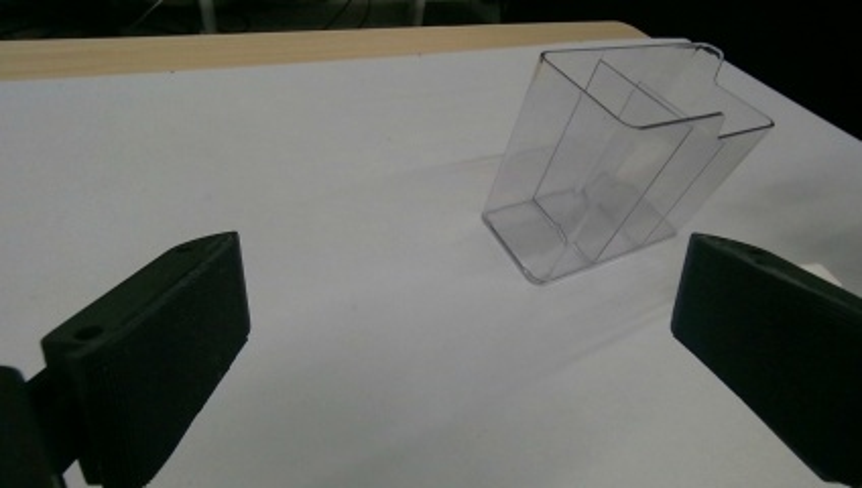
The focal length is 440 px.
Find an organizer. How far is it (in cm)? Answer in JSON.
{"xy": [635, 135], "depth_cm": 17.1}
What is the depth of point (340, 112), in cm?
31.5
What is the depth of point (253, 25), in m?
1.66
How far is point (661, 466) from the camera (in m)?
0.19
